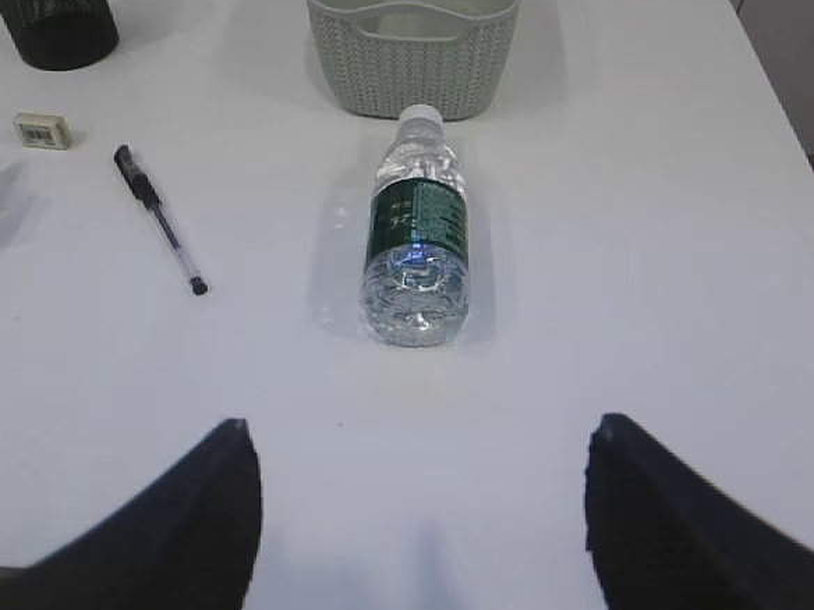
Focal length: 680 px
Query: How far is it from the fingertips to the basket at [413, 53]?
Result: 0.399m.
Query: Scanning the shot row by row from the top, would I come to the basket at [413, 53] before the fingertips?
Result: Yes.
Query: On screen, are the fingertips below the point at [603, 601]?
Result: No.
